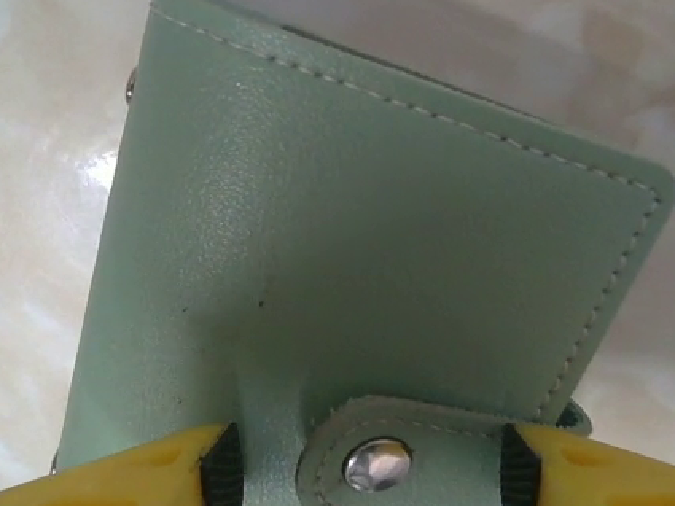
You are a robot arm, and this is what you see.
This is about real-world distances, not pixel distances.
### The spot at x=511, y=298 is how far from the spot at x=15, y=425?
The segment joining the spot at x=15, y=425 and the spot at x=511, y=298 has a length of 4.1 in.

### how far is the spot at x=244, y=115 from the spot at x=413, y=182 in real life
From the spot at x=413, y=182 to the spot at x=244, y=115 it is 0.9 in.

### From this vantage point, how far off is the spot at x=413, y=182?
The estimated depth of the spot at x=413, y=182 from the camera is 3.1 in.

